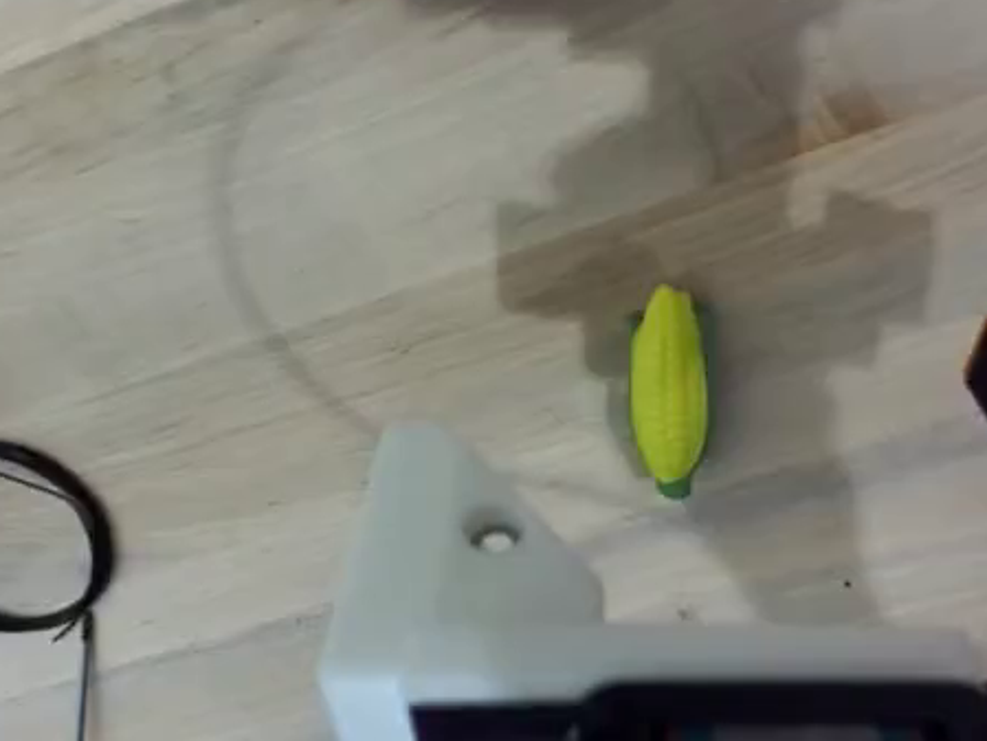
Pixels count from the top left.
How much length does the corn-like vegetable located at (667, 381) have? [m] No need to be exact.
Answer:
Approximately 0.09 meters.
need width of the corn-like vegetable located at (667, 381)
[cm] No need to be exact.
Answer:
Approximately 3 centimeters.
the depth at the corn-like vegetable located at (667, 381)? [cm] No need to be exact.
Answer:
Approximately 34 centimeters.
